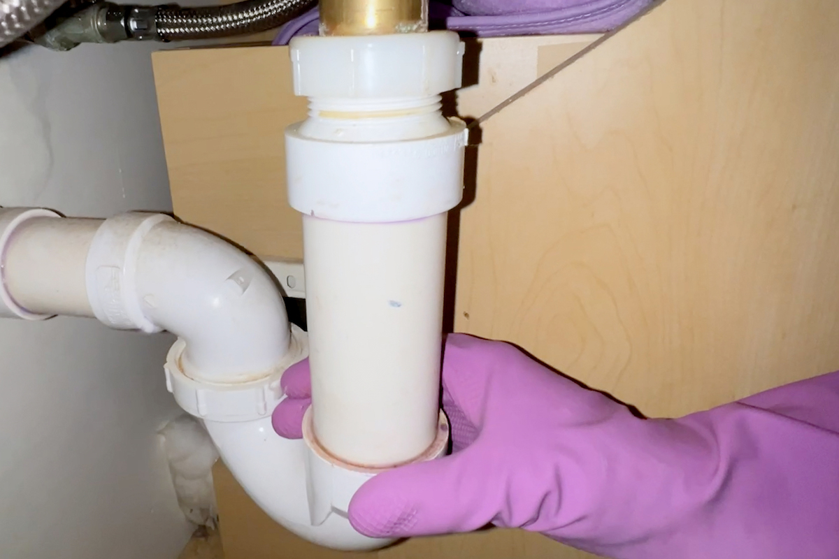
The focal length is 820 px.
Which object, the pipe elbow at (189, 295) or the white pvc pipe at (377, 236), has more distance to the camera?
Answer: The pipe elbow.
What's the extra depth of pixel (625, 247) beyond pixel (302, 162)? Roughly is fine.
Answer: 0.09 m.
From where this photo was taken, how far away is pixel (731, 252)? Roughly is fine.
Answer: 0.36 m.
Find the distance between pixel (35, 438) and the camera. Roughly is fine.
Answer: 0.41 m.
